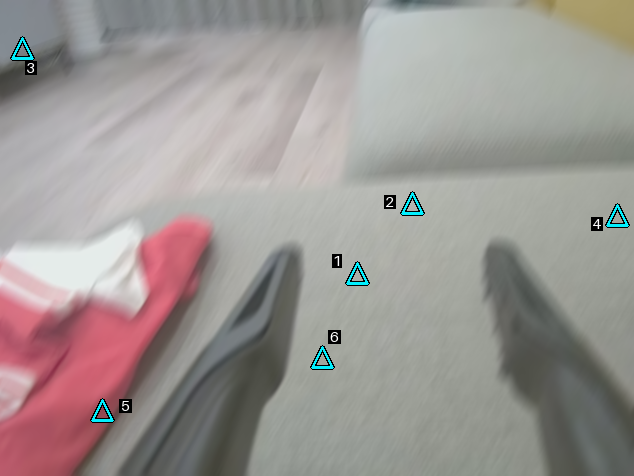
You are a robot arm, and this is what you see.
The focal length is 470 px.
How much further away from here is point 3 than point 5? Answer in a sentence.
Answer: The distance from the camera to point 3 minus the distance to point 5 comes out to 224.7 cm.
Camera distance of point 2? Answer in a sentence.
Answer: Seen from the camera, point 2 lies at a depth of 38.9 cm.
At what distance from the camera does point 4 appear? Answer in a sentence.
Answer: Point 4 appears at a camera distance of 31.9 cm.
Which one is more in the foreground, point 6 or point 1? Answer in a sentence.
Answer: In this photo, of point 6 and point 1, the one closer to the camera is point 6.
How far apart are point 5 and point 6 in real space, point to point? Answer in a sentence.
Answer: In the real scene, point 5 and point 6 are separated by 10.9 cm, point to point.
